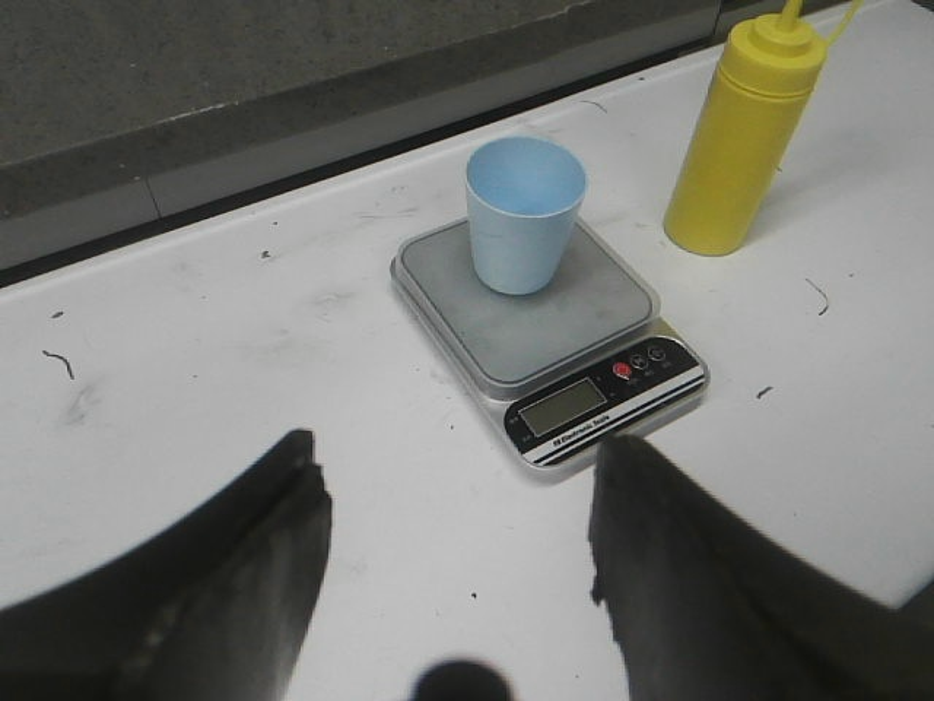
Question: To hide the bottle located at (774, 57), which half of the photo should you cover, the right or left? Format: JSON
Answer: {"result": "right"}

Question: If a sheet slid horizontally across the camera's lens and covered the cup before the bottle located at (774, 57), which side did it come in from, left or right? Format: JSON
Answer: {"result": "left"}

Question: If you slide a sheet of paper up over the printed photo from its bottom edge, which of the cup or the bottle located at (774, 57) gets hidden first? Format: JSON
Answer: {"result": "the cup"}

